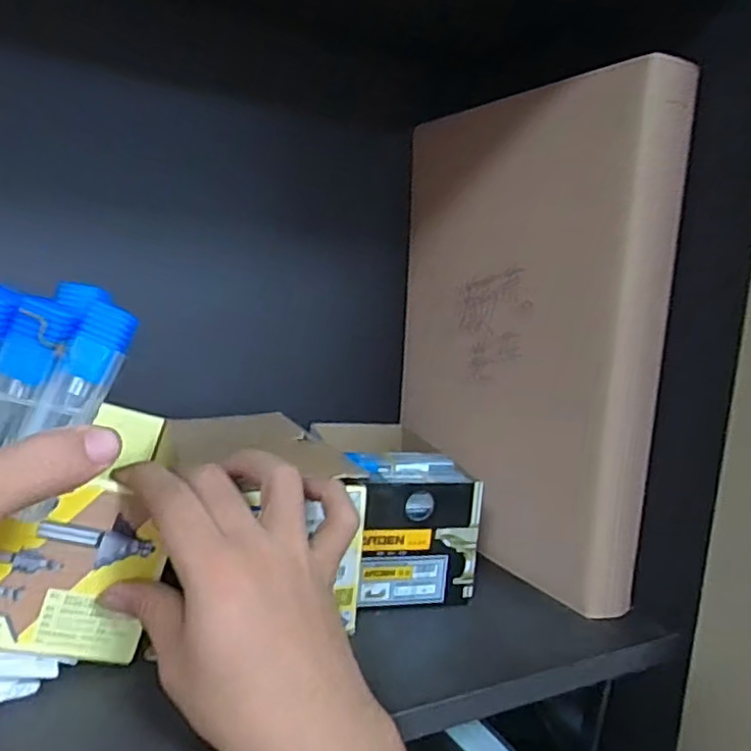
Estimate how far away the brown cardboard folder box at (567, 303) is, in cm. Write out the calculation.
Edge pixels: (657, 55), (584, 618)
True span ~ 48.9 cm
Span in pixels = sqrt((657 - 584)**2 + (618 - 55)**2) = 568 px
Focal length ~ 640 px
Depth = focal length * true span / span in pixels = 640 * 48.9 / 568 = 55.1 cm
